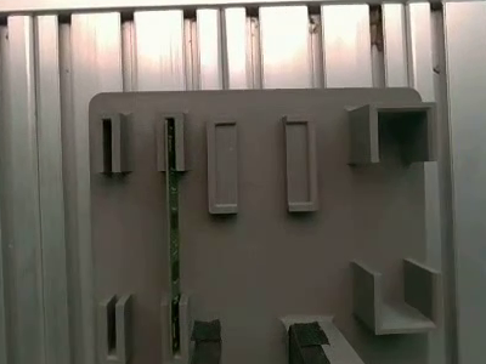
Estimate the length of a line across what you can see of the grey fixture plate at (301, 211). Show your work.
Actual span ~ 20.2 cm
Edges: (95, 268), (423, 262)
Span in the image = sqrt((423 - 95)**2 + (268 - 262)**2) = 328 px
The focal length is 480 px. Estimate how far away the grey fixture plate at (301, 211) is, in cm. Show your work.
Distance from the camera = focal length * actual span / span in the image = 480 * 20.2 / 328 = 29.6 cm
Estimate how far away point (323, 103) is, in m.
0.30
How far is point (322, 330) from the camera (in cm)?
14.7
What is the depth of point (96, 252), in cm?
29.4
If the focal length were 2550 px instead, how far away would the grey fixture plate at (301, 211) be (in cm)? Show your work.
Distance from the camera = focal length * actual span / span in the image = 2550 * 20.2 / 328 = 157.0 cm
